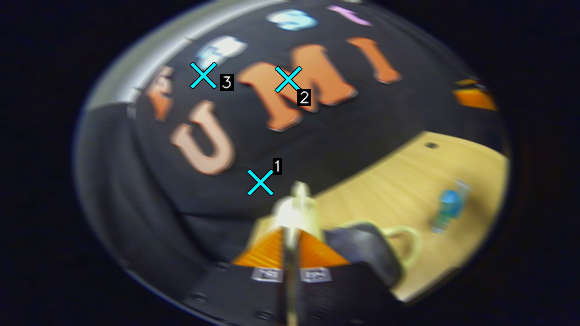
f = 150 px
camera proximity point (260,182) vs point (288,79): point (288,79)
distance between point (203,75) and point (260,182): 0.582 meters
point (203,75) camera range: 0.408 meters
